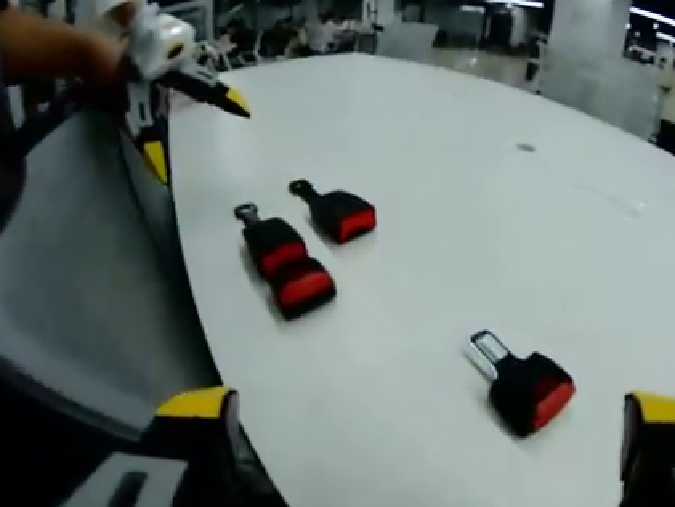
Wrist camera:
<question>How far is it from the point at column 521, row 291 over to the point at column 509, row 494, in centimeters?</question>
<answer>~19.2 centimeters</answer>
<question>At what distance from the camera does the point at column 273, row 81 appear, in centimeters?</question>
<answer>115.0 centimeters or so.</answer>
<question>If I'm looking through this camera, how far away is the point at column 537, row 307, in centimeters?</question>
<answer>It's about 26.6 centimeters away.</answer>
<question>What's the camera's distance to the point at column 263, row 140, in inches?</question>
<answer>Close to 24.7 inches.</answer>
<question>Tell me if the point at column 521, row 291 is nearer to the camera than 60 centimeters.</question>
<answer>Yes.</answer>
